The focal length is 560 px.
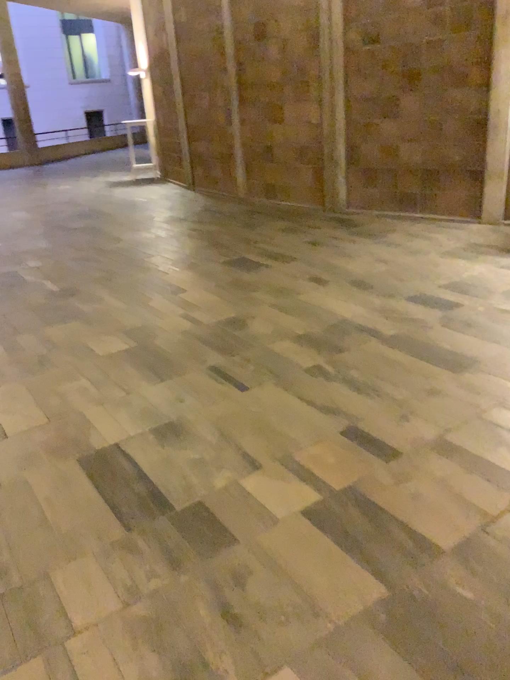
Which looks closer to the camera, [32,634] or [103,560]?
[32,634]

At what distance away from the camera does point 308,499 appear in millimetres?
2113

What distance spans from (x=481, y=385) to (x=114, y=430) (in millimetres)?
1816

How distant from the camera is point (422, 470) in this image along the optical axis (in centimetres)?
222

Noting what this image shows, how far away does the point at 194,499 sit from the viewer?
2.17m

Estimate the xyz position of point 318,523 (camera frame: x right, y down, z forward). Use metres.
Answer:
(0.23, 0.67, 1.99)

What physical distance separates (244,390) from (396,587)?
55.8 inches

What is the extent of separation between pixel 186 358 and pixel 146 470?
1.10 metres

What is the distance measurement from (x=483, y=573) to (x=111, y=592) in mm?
1159

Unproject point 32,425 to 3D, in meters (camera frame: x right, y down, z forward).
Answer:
(-1.09, 0.45, 2.78)

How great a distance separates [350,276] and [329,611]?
10.6 feet

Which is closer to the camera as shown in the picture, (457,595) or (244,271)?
(457,595)

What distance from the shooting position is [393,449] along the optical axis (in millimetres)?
2369

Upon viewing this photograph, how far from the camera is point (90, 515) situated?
2137 millimetres

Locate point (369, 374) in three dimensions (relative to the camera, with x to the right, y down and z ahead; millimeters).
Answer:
(617, 224, 3020)

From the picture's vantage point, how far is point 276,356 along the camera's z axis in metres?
3.31

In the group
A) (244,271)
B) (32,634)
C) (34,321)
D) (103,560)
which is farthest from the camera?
(244,271)

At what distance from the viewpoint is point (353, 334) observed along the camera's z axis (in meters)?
3.51

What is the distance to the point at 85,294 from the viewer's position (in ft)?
15.3

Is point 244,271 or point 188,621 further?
point 244,271

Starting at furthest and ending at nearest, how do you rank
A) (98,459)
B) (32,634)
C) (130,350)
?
(130,350), (98,459), (32,634)

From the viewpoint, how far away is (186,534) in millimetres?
2002

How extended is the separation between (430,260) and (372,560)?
3472mm
